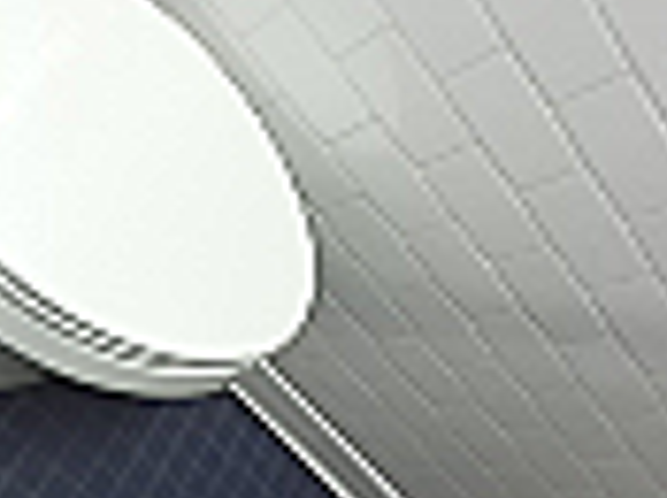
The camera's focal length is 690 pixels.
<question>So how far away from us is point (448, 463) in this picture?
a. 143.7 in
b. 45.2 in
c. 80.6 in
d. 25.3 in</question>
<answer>b</answer>
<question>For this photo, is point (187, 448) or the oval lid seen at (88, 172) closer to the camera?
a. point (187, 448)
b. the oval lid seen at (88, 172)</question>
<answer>b</answer>
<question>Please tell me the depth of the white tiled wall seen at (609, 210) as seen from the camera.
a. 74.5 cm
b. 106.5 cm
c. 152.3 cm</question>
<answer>a</answer>
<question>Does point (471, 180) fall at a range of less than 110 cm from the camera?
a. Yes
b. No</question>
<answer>a</answer>
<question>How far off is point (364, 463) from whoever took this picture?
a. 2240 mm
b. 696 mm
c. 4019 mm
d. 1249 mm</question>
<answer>d</answer>
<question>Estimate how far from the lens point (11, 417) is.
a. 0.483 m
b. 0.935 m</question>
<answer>b</answer>
